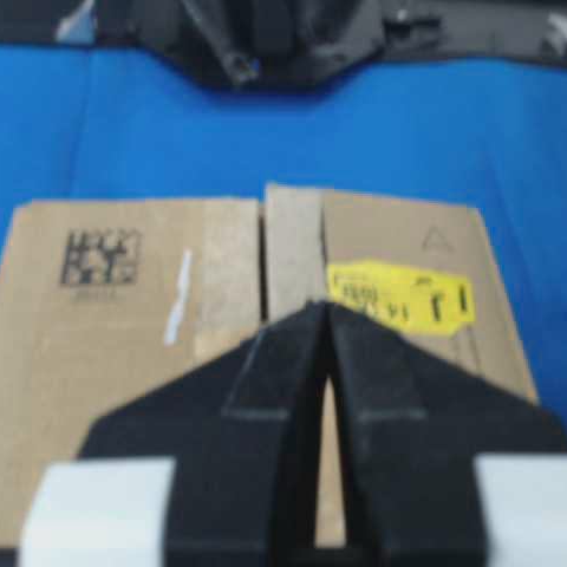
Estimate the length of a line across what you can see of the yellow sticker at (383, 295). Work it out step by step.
Physical size ≈ 6.0 cm
Edges: (329, 286), (473, 310)
Size in pixels = √((473 - 329)² + (310 - 286)²) = 146 px
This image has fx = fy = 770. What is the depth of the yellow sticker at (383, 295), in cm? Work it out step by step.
Distance = focal length · physical size / size in pixels = 770 · 6.0 / 146 = 31.6 cm
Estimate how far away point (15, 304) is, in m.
0.293
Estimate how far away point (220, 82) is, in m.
0.562
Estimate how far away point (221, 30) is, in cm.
56.7
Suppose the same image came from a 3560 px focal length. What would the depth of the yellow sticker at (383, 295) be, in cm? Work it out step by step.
Distance = focal length · physical size / size in pixels = 3560 · 6.0 / 146 = 146.3 cm
